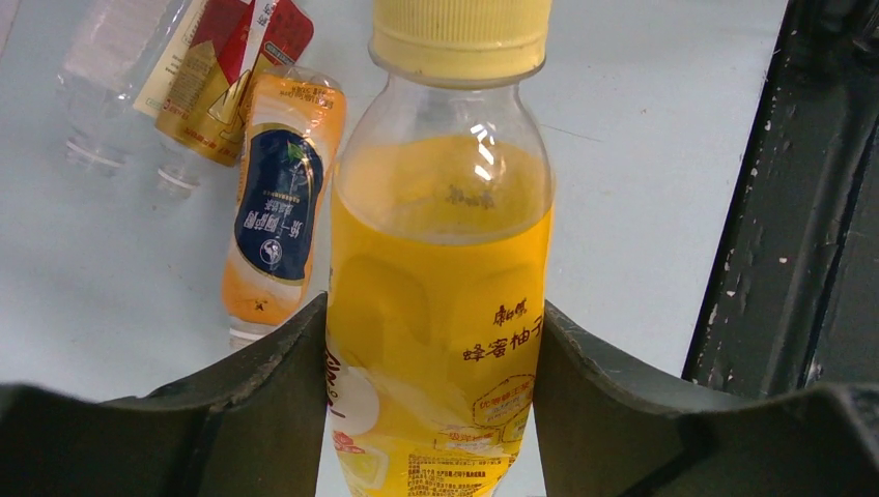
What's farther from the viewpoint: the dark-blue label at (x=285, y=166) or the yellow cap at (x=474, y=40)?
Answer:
dark-blue label
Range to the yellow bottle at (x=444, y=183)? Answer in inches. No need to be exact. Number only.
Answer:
3
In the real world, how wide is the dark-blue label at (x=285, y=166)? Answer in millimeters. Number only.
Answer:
50
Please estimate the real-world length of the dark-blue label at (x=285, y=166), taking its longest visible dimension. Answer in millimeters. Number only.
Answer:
103
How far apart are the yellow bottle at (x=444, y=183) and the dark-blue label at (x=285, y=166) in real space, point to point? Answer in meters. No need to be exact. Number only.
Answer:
0.26
